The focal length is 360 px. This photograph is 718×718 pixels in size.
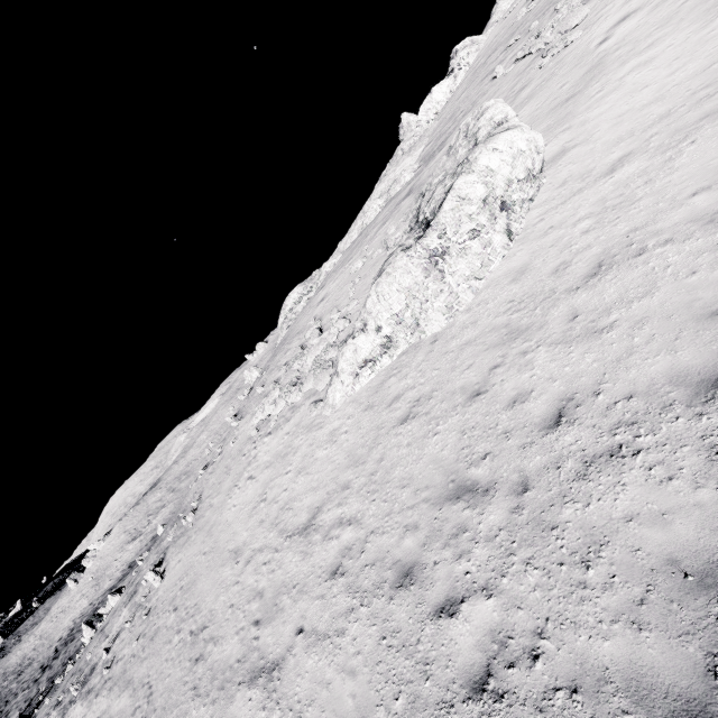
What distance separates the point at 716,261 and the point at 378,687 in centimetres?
930

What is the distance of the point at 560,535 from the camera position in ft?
17.4

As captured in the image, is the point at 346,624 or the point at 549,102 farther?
the point at 549,102

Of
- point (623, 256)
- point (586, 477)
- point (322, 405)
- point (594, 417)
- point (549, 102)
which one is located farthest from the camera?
point (549, 102)

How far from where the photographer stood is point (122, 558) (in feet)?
215

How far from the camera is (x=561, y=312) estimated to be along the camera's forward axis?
833 centimetres

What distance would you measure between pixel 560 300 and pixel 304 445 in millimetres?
9638

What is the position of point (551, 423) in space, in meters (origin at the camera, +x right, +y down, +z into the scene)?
(3.57, 1.20, 6.66)

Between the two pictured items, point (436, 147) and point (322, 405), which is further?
point (436, 147)

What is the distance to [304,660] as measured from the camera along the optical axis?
7.30 m

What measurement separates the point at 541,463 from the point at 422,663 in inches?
146

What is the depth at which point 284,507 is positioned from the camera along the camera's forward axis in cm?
1190

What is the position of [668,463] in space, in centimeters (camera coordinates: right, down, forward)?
(423, 143, 491)

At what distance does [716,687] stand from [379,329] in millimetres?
10488

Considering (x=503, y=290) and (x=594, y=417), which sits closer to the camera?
(x=594, y=417)

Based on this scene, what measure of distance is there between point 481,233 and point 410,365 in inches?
184

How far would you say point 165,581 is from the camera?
15977 millimetres

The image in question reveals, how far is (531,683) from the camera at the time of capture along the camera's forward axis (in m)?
4.43

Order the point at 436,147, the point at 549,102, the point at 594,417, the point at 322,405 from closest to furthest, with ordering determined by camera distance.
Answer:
the point at 594,417
the point at 322,405
the point at 549,102
the point at 436,147

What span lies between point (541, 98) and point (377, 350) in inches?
550

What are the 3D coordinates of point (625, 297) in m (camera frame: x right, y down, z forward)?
(5.42, -1.24, 7.31)

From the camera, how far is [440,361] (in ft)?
34.8

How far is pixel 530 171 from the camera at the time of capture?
37.6 feet
